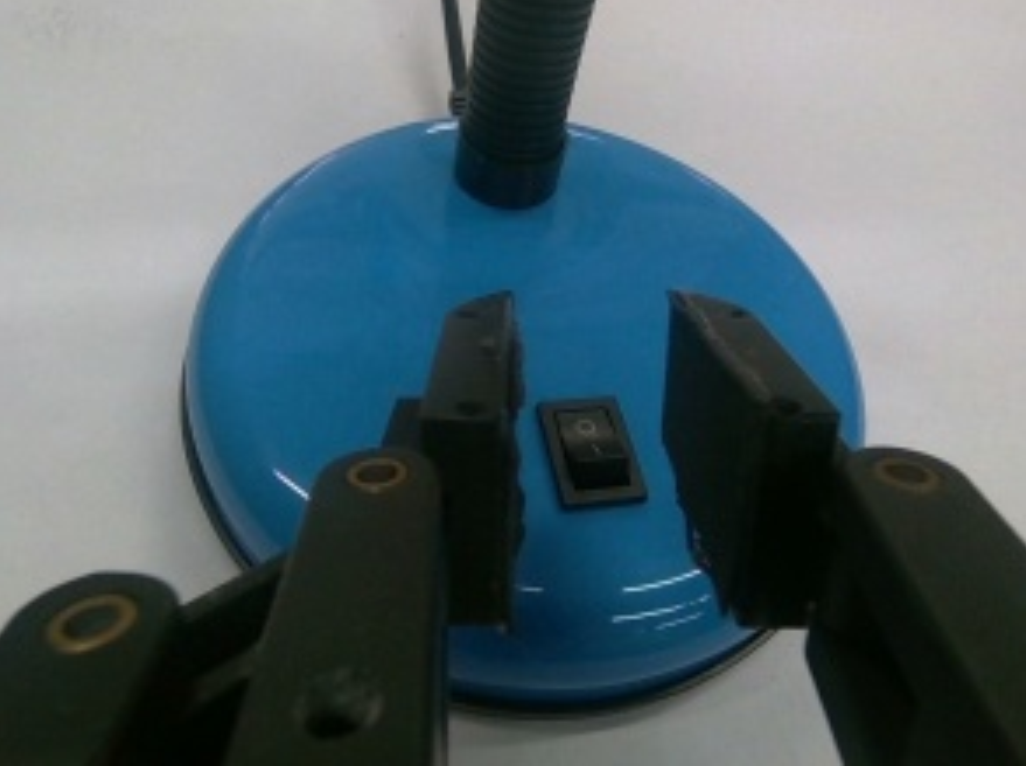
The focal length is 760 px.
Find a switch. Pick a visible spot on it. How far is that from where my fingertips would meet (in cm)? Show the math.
Where the fingertips would meet: pixel (582, 360), depth ≈ 11.2 cm
Switch: pixel (590, 445), depth ≈ 13.0 cm
Ahead = object depth - fingertip depth = 13.0 - 11.2 = 1.8 cm
Right of the fingertips ≈ 0.3 cm
Down from the fingertips ≈ 1.5 cm
Distance = √(ahead² + right² + down²) = √(1.8² + 0.3² + 1.5²) = 2.4 cm
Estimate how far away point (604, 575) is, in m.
0.122
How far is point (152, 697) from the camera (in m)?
0.053
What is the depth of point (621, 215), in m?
0.173
